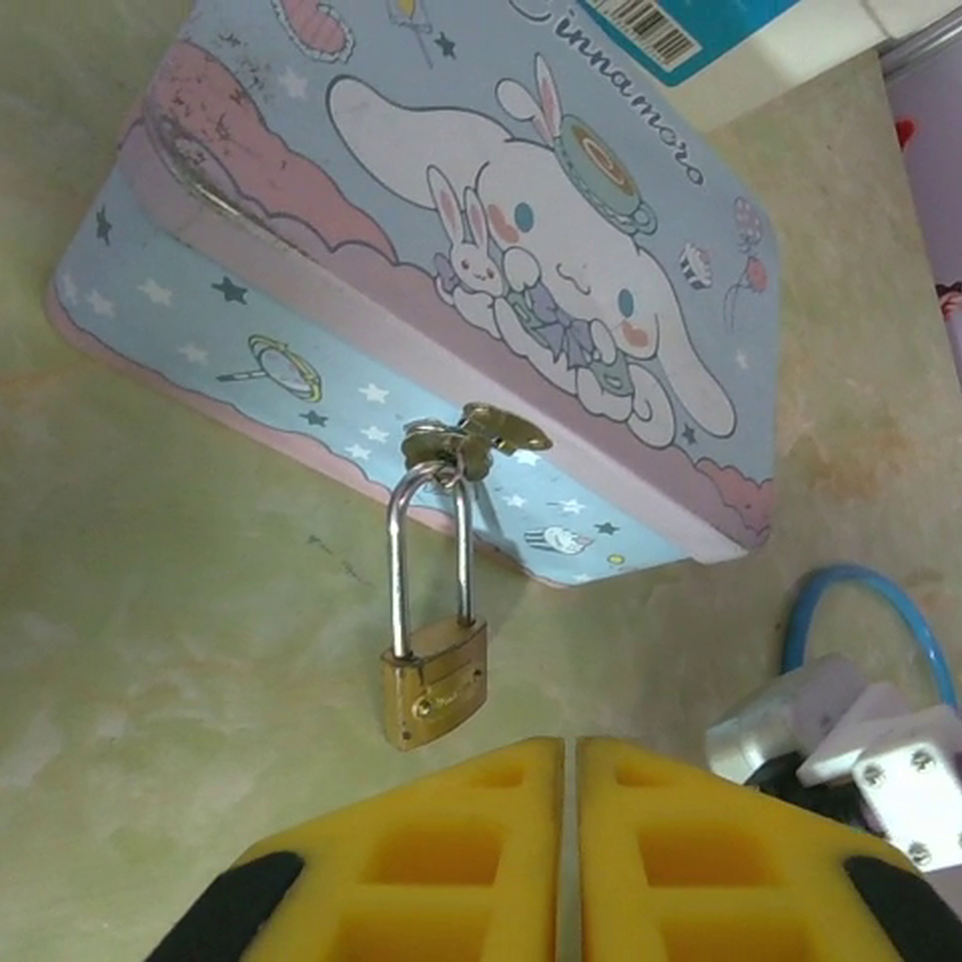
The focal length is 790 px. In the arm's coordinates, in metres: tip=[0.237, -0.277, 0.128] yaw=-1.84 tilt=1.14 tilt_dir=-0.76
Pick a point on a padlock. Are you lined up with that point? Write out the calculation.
Padlock: at (433, 666)
Spot straight below the gripper: (194, 764)
Error right in the picture: about 0.044 m
Error up in the picture: about 0.025 m
Picture right, in the arm's axes = (cos(yaw), sin(yaw)) = (cos(-1.84), sin(-1.84)) = (-0.266, -0.964)
Picture up, in the arm's axes = (-sin(yaw), cos(yaw)) = (0.964, -0.266)
Move = error right * picture right + error up * picture up = 0.044 * (-0.266, -0.964) + 0.025 * (0.964, -0.266) = (0.012, -0.049) m
New position = tip + move = (0.237, -0.277) + (0.012, -0.049) = (0.249, -0.326) m
Length of the move = sqrt(0.012^2 + (-0.049)^2) = 0.050 m
Lined up (within 0.02 m)? 0.050 >= 0.02, so no
